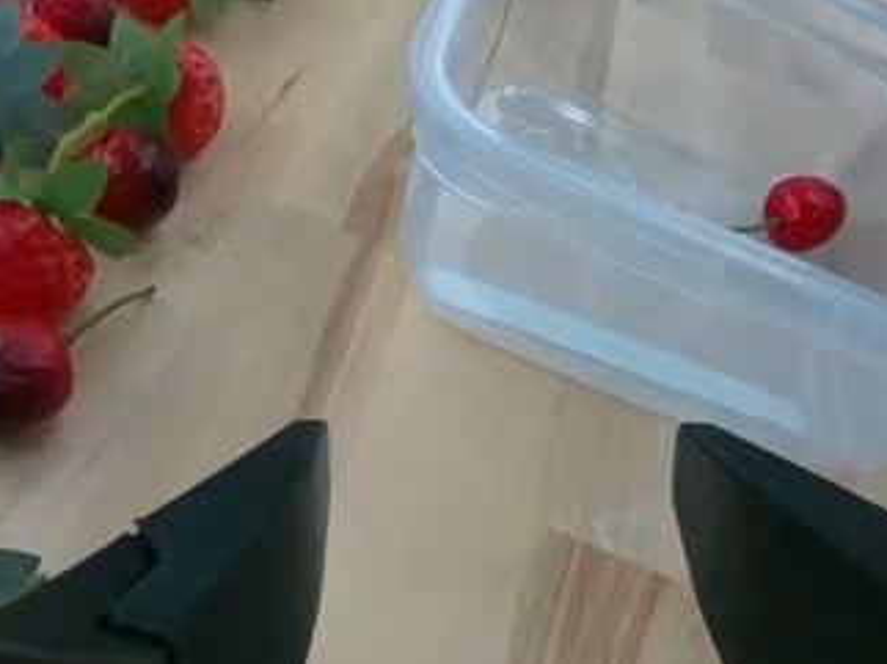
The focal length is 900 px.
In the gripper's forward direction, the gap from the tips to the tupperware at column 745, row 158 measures 24.8 cm.
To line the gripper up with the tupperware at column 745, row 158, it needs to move 11.4 cm right.
